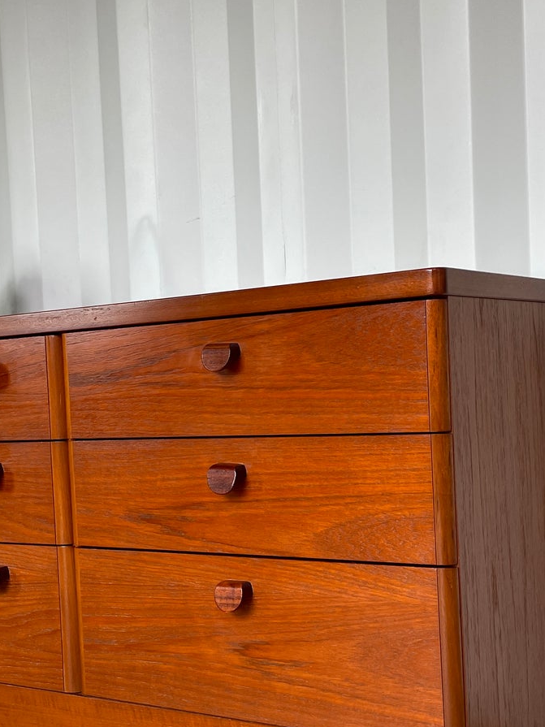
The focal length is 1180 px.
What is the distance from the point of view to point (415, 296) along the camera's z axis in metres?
1.42

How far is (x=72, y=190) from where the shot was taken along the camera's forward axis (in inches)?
93.5

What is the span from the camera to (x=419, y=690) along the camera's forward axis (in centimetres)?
141

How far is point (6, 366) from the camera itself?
1803 mm

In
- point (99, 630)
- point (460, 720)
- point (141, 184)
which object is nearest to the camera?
point (460, 720)

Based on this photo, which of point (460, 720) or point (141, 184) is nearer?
point (460, 720)

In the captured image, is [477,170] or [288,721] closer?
[288,721]

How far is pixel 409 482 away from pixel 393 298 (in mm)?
221

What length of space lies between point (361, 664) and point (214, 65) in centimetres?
117

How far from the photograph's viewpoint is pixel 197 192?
221 cm

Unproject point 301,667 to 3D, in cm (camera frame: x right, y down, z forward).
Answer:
(4, 39, 151)

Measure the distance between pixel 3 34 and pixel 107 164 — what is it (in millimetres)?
411

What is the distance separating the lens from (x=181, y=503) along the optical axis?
63.9 inches

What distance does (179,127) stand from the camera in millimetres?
2221

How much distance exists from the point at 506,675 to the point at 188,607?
43 cm

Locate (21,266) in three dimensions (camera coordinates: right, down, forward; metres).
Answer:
(-0.52, -0.20, 2.45)

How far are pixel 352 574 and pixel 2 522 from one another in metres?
0.62

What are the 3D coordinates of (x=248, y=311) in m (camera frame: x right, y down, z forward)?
(-0.03, -0.07, 1.54)

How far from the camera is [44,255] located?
2418 mm

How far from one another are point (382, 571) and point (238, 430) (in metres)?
0.27

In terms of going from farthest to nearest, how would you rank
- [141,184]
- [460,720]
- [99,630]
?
[141,184] → [99,630] → [460,720]

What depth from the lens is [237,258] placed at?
215 centimetres
